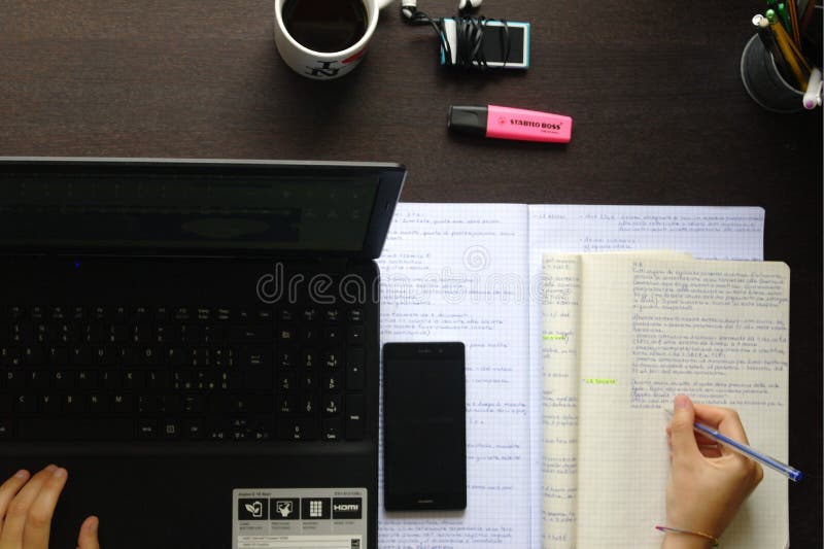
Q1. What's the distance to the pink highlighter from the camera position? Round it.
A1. 96 cm

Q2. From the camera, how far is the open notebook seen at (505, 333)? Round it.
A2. 96 cm

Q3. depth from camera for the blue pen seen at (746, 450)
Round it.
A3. 92 cm

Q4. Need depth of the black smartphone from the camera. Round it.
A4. 94 cm

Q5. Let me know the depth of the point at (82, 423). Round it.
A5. 89 cm

